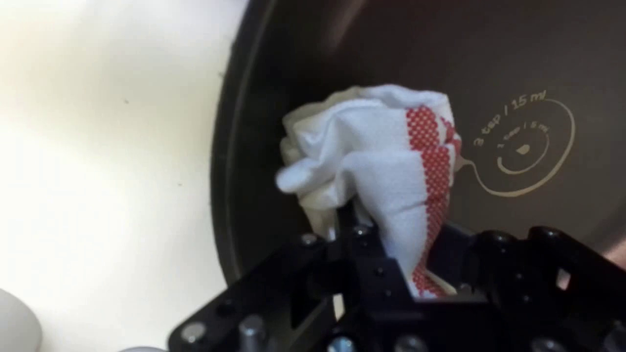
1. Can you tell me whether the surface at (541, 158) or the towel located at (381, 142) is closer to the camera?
The towel located at (381, 142), it seems.
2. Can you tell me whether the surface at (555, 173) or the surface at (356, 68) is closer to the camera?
The surface at (356, 68), it seems.
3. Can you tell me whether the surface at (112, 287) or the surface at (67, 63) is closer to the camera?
The surface at (67, 63), it seems.
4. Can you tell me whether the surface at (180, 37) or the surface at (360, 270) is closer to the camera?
The surface at (360, 270), it seems.
